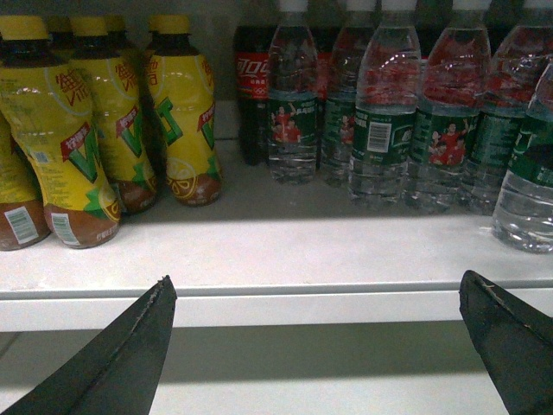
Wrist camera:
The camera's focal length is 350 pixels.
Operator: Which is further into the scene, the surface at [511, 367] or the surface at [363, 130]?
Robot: The surface at [363, 130]
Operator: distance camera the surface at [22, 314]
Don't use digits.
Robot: Thirty centimetres
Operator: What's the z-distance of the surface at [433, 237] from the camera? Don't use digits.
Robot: Thirty-seven centimetres
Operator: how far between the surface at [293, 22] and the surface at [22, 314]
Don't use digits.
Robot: Forty centimetres
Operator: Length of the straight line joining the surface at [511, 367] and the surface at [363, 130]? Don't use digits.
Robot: Thirty-two centimetres
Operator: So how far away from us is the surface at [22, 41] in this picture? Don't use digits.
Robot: Twenty-seven centimetres
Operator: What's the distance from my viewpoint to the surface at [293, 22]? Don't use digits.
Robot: Thirty-nine centimetres
